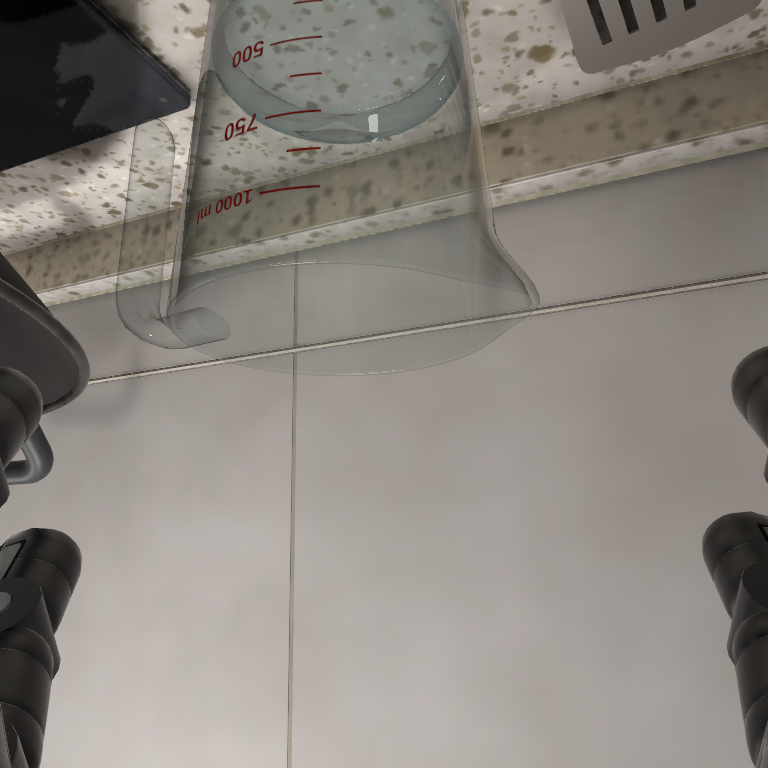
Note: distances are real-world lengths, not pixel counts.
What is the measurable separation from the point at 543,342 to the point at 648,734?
0.179m

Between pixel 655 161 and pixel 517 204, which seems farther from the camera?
pixel 517 204

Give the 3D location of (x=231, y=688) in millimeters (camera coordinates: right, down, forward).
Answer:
(-82, 164, 358)

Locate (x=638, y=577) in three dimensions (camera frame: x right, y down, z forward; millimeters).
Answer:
(112, 85, 292)

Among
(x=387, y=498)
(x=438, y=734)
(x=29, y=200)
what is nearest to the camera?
(x=438, y=734)

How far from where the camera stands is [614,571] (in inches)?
11.68

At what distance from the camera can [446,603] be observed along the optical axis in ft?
1.060

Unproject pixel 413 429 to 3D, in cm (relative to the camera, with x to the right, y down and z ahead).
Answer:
(1.6, 2.4, 35.0)

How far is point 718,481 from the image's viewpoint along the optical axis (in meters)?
0.289

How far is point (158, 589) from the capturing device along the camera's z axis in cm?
39.1

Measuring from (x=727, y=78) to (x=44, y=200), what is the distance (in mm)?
394

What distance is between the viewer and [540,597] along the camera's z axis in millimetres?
307

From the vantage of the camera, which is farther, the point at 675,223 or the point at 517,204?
the point at 517,204

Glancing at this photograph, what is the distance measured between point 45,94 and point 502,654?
341 millimetres

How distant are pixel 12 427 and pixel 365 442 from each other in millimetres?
252

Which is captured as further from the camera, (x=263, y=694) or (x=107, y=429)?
(x=107, y=429)

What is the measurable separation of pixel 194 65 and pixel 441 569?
268 millimetres

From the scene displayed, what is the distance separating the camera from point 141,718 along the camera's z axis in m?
0.376

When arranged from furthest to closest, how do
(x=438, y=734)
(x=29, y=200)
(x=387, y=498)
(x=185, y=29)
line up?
(x=29, y=200)
(x=387, y=498)
(x=438, y=734)
(x=185, y=29)

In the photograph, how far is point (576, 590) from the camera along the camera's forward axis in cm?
30.1

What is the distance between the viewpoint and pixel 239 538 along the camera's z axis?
37.7 centimetres

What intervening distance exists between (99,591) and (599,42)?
402 mm

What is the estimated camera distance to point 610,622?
293 millimetres
